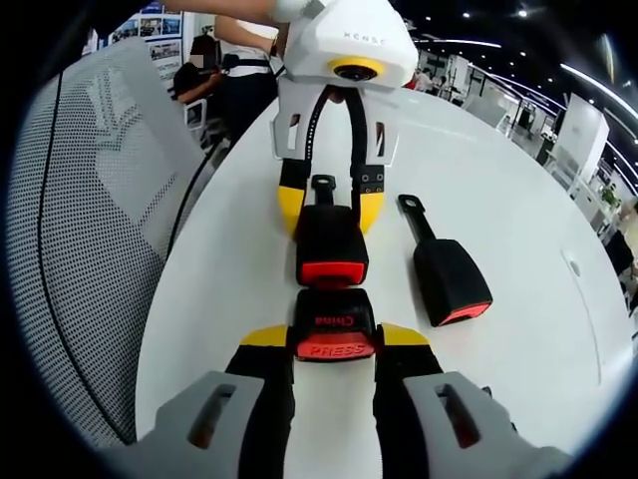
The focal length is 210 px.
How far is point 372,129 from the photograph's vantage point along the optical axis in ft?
0.502

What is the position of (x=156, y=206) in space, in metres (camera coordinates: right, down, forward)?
(-0.195, -0.036, 0.182)

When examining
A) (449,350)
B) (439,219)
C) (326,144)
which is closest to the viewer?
(449,350)

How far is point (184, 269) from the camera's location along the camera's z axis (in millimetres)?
165

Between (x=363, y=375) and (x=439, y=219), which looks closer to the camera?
(x=363, y=375)

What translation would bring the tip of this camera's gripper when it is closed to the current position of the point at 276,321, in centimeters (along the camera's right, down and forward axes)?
(-4.1, 0.0, 1.9)

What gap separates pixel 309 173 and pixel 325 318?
0.112m

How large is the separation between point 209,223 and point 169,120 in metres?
0.153

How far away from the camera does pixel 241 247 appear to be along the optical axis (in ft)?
0.620

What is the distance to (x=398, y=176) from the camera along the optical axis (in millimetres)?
294

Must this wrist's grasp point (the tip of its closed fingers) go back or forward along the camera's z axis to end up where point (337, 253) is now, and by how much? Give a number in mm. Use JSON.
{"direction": "forward", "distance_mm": 27}

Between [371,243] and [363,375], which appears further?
[371,243]

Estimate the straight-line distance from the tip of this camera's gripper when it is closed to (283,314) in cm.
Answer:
4.3

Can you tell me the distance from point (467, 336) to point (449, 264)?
0.067 metres

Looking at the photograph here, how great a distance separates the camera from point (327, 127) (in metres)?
0.412

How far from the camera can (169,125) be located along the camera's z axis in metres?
0.184

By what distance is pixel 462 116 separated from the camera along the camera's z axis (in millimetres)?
699

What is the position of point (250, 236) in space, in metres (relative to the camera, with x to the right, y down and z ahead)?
(-0.075, -0.002, 0.200)

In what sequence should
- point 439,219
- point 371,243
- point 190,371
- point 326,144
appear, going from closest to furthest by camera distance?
point 190,371
point 371,243
point 439,219
point 326,144

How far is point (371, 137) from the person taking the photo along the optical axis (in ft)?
0.513

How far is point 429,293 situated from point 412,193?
165 millimetres

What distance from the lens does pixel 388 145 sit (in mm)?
160

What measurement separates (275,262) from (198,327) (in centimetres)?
8.7

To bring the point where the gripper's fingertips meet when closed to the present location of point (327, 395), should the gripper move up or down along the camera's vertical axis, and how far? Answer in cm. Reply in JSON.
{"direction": "down", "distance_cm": 4.1}

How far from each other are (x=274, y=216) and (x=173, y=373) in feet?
0.597

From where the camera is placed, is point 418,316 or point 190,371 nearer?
point 190,371

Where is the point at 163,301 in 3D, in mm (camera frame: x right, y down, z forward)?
(-143, 56, 140)
